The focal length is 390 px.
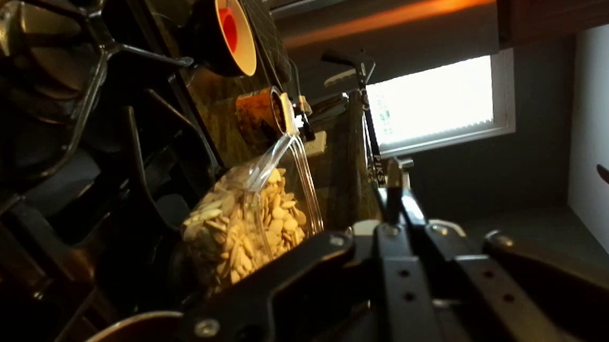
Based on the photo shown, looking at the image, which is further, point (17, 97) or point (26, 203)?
point (17, 97)

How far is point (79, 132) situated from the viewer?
22.4cm

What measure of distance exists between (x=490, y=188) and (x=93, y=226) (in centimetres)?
334.8

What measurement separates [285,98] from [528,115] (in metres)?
2.691

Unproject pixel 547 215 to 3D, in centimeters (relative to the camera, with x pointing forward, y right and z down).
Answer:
(308.9, 197.9, 36.5)

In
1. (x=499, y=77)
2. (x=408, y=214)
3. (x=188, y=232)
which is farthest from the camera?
(x=499, y=77)

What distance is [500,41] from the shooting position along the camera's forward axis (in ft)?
6.549

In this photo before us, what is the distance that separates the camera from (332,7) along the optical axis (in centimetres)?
195.8

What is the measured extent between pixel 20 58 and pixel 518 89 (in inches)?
117.75

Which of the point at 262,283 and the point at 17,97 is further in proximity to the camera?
the point at 17,97

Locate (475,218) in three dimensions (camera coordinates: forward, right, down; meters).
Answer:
(3.324, 1.488, 0.413)

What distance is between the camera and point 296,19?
1990mm

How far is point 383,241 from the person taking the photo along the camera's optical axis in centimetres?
12.0

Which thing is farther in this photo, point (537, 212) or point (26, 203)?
point (537, 212)

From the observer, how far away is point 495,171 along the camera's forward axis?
10.059 ft

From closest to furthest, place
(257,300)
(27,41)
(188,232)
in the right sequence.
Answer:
1. (257,300)
2. (27,41)
3. (188,232)

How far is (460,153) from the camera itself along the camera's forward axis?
3044mm

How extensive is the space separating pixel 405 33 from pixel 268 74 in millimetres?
1481

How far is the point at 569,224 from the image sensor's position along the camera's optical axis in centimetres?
295.5

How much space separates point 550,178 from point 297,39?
2319 mm

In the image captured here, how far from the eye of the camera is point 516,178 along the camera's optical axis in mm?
3053

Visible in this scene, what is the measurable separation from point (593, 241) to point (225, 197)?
3348 mm

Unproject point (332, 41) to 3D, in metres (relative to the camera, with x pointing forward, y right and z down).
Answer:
(2.053, 0.148, -0.685)
